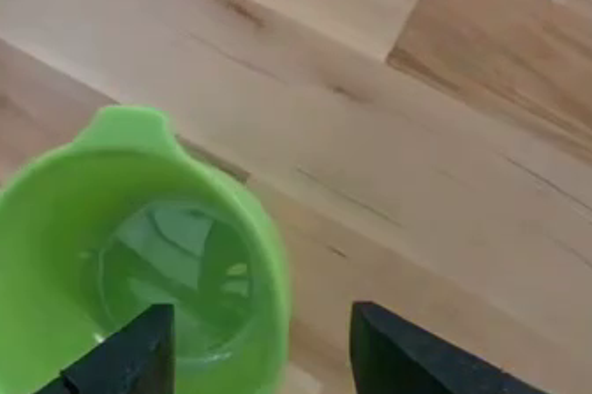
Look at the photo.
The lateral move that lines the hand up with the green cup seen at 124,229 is 3.8 cm to the left.
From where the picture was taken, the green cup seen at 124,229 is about 17.4 cm away.
